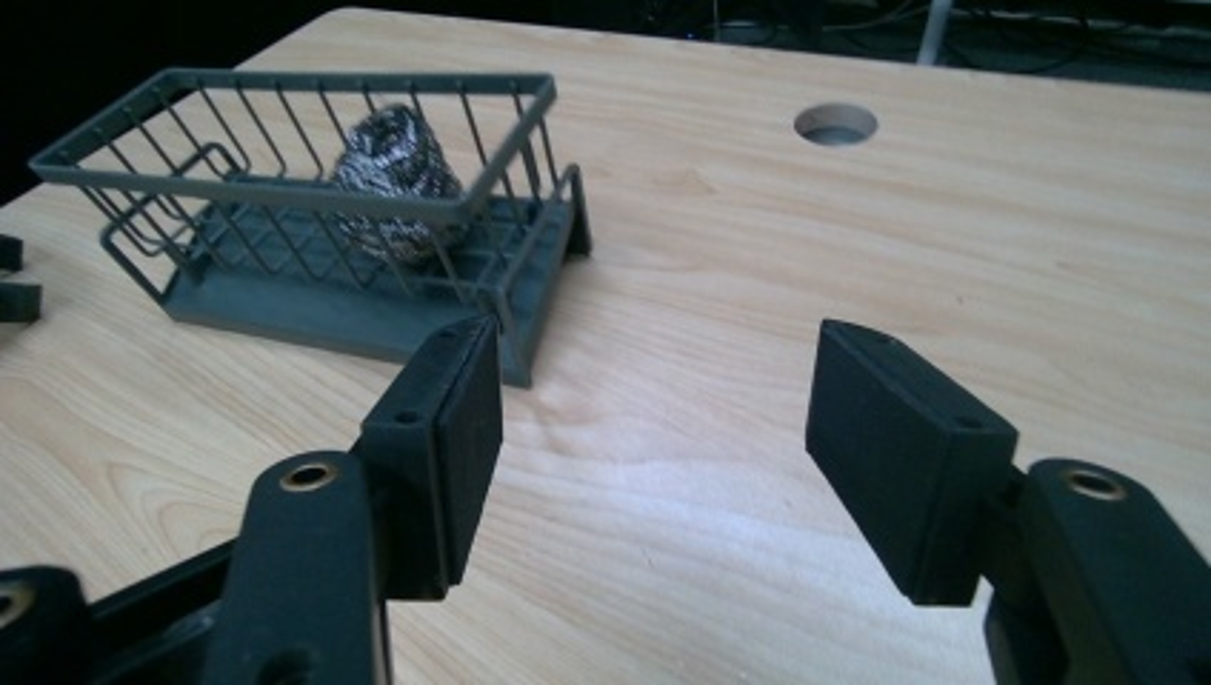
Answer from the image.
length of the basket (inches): 9.6
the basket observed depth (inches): 13.1
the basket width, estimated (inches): 5.2
